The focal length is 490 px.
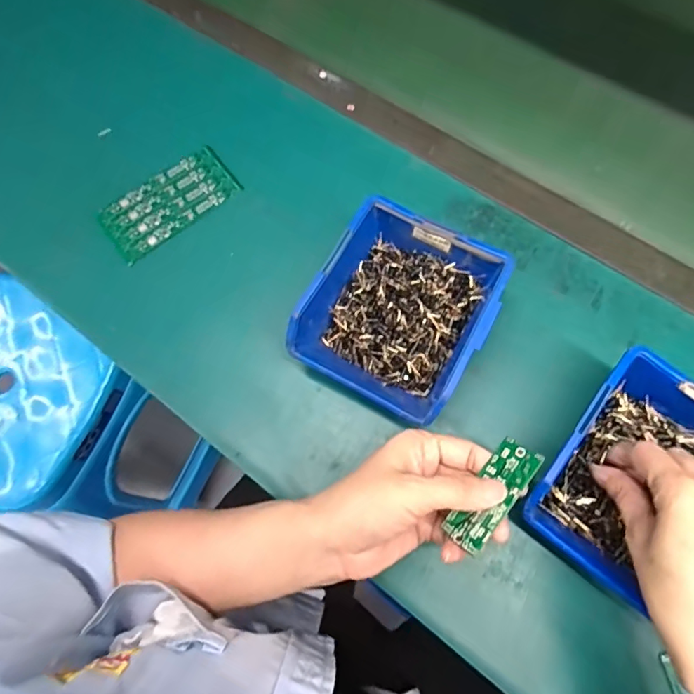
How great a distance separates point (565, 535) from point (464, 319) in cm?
15.3

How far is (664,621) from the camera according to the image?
0.24 meters

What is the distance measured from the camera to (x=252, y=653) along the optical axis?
0.873 ft

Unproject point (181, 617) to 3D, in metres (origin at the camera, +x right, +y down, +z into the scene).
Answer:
(-0.092, 0.150, 0.300)

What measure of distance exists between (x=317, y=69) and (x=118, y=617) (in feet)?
1.58

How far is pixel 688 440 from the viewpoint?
32.8 cm

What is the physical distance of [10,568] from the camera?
0.878ft

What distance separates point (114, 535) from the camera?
335mm

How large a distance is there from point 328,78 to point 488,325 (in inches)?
12.66

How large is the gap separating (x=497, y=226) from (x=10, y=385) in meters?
0.67

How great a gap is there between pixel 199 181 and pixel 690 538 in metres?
0.44

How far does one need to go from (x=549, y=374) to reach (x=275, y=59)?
1.343 ft

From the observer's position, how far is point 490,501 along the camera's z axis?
0.28 meters

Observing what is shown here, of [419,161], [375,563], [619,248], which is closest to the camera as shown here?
[375,563]

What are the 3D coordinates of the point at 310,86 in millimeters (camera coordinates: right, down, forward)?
(-36, -265, 472)

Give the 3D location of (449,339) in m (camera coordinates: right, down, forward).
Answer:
(0.076, -0.007, 0.356)

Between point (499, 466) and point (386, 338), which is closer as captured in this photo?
point (499, 466)

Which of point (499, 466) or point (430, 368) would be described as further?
point (430, 368)

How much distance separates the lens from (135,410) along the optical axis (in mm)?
750

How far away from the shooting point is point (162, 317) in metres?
0.44

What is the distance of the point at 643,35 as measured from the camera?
0.46 m

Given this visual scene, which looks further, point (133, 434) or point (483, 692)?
point (133, 434)

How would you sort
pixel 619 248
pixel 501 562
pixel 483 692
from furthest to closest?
pixel 483 692 → pixel 619 248 → pixel 501 562
